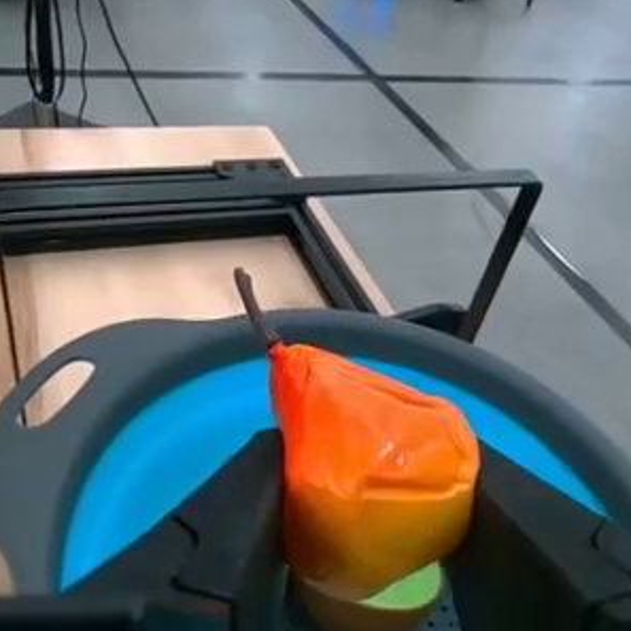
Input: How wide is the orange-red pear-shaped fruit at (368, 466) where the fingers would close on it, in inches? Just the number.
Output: 1.0
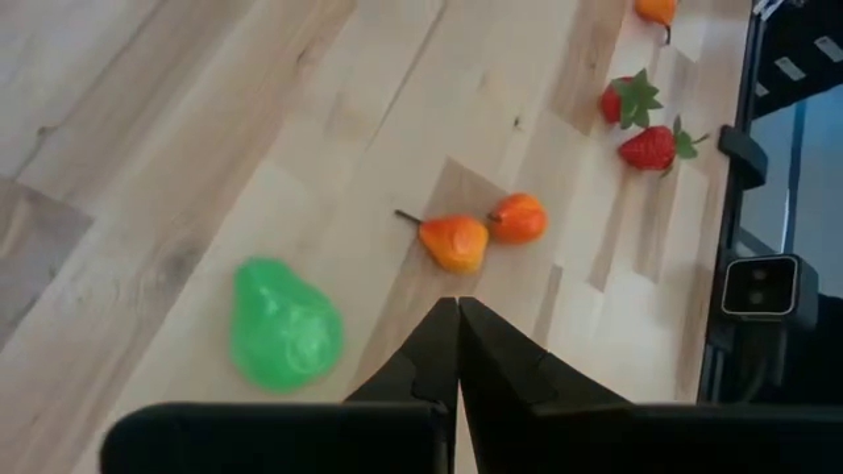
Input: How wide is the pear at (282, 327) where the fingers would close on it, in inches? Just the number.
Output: 1.9
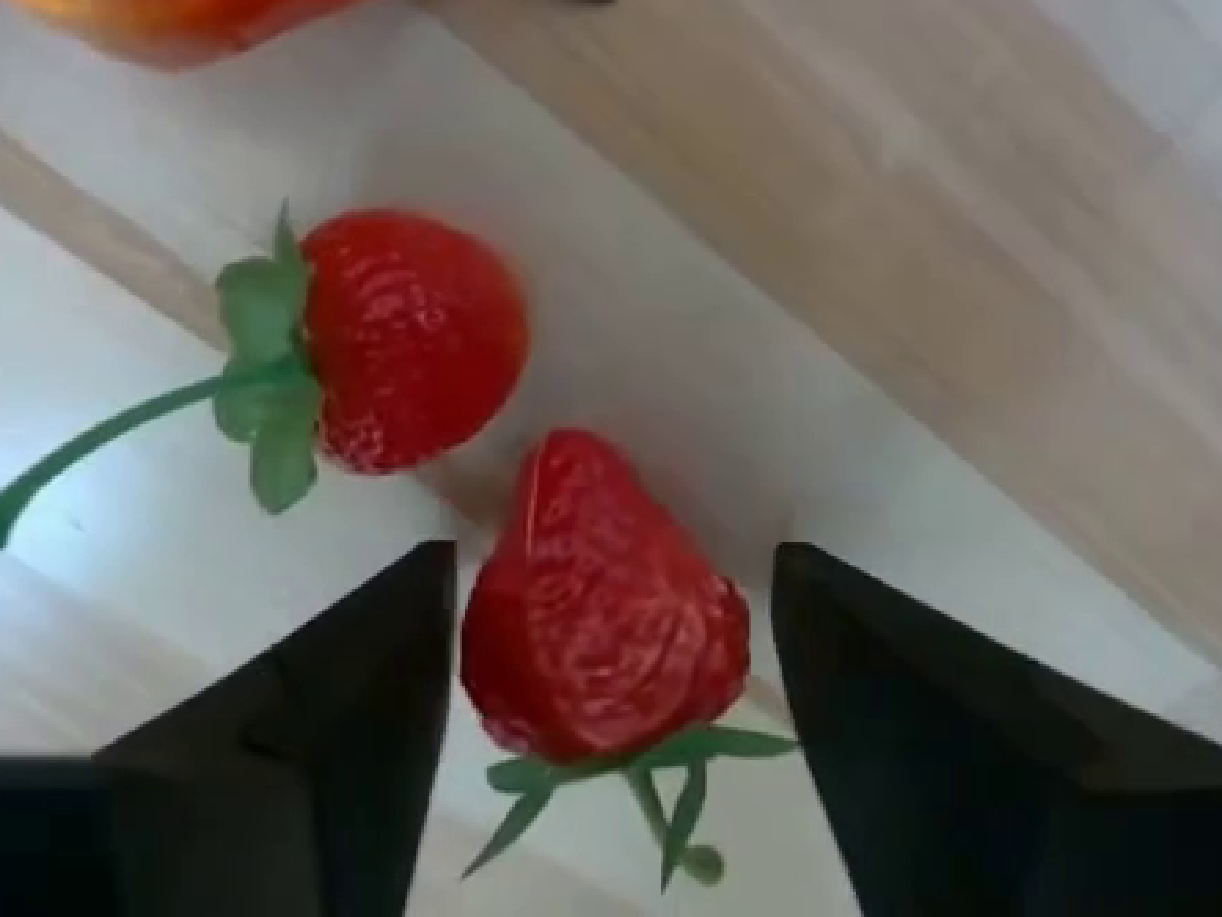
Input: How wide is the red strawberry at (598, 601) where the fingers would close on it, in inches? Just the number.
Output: 1.1
